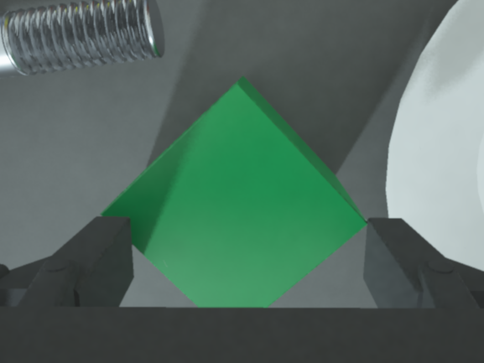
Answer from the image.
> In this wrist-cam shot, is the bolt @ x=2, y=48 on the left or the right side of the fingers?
left
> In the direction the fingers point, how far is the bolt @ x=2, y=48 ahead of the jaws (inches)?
about 0.8 in
